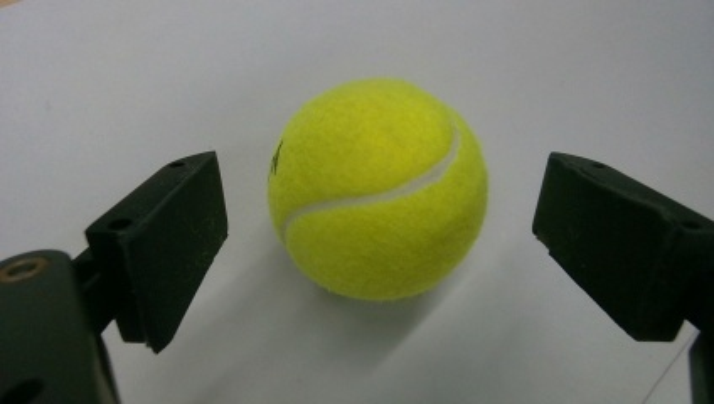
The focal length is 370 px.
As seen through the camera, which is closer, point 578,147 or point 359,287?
point 359,287

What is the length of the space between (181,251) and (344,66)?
0.429 feet

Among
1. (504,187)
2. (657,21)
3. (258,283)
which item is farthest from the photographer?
(657,21)

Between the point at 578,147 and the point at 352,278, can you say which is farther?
the point at 578,147

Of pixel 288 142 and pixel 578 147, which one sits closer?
pixel 288 142

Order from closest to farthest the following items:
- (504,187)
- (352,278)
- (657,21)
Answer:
(352,278) < (504,187) < (657,21)

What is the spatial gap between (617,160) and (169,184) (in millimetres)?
186

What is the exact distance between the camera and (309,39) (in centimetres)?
18.3

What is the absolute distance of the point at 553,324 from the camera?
0.136 meters

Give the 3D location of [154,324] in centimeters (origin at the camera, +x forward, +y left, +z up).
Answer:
(6.8, 3.8, -2.3)

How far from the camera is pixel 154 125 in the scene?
0.511 ft

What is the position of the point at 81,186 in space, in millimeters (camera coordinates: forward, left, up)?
(142, 108, 6)

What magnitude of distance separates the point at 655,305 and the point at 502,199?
0.294 feet

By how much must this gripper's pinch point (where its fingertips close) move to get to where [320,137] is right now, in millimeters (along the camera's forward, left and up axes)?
(-20, 13, 11)

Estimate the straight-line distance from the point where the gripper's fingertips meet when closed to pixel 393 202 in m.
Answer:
0.025

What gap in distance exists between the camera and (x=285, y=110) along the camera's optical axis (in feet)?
0.539

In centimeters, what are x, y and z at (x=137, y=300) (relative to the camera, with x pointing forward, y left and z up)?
(6.5, 3.9, -1.8)

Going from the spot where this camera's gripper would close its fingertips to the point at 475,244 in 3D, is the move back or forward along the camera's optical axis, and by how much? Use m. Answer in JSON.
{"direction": "forward", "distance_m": 0.038}

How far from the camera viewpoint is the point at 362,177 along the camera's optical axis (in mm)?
83

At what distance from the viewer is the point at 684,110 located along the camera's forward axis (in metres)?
0.186

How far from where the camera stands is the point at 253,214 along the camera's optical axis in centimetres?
14.3

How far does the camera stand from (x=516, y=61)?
188mm

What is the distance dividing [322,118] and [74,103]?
13.3 centimetres

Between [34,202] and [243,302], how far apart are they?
9.0 cm

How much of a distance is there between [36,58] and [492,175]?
0.695 ft

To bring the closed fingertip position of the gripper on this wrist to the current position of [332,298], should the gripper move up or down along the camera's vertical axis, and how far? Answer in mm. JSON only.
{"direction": "down", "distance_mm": 40}

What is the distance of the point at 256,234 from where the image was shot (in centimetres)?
14.0
